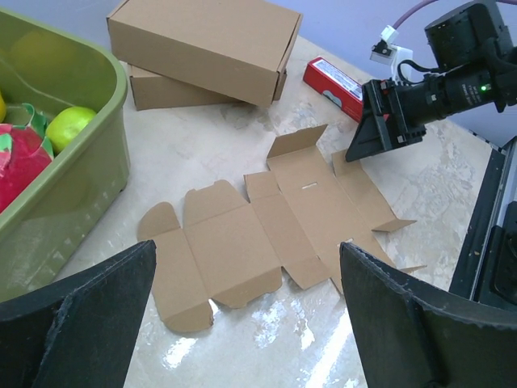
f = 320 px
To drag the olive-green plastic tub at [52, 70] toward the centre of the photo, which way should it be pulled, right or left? right
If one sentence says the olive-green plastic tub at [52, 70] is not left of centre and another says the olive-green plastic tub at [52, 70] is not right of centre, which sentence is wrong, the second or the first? the first
